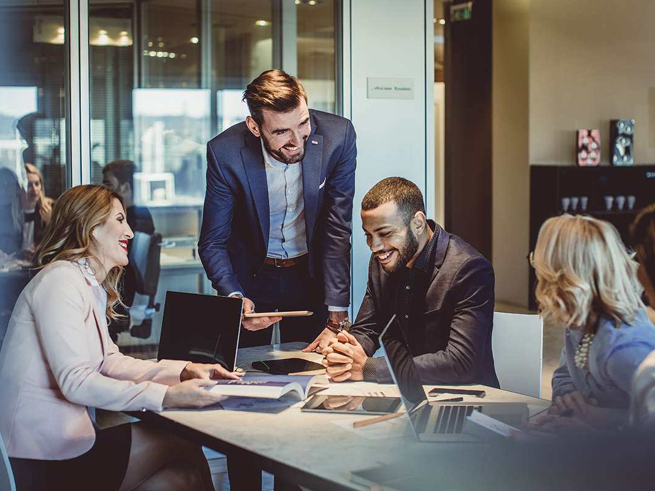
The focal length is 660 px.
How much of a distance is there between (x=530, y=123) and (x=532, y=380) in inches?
221

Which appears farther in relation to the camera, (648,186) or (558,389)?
(648,186)

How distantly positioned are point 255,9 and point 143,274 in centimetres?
174

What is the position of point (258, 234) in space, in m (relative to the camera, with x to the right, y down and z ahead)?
(-0.29, -0.05, 2.78)

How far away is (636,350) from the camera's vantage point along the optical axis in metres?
1.54

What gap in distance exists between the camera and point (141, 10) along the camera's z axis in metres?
4.13

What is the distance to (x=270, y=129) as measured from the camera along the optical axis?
102 inches

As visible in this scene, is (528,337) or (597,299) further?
(528,337)

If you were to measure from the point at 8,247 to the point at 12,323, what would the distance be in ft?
6.86

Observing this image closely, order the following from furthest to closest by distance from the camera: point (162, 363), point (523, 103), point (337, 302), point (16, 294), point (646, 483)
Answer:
point (523, 103)
point (16, 294)
point (337, 302)
point (162, 363)
point (646, 483)

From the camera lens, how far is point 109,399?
5.95ft

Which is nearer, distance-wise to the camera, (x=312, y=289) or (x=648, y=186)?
(x=312, y=289)

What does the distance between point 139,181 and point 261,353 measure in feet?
6.86

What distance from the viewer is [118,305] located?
155 inches

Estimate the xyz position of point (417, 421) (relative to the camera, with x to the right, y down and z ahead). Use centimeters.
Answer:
(22, 42, 158)

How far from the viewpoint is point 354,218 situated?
3.67 metres

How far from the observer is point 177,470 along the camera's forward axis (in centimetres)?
199

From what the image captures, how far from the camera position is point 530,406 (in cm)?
173

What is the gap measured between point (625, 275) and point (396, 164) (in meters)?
2.19

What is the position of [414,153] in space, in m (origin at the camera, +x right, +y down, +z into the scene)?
(0.50, -0.52, 3.75)

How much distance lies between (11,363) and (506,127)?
6.82 m

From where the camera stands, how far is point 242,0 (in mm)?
3959

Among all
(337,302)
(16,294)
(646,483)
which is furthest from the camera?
(16,294)
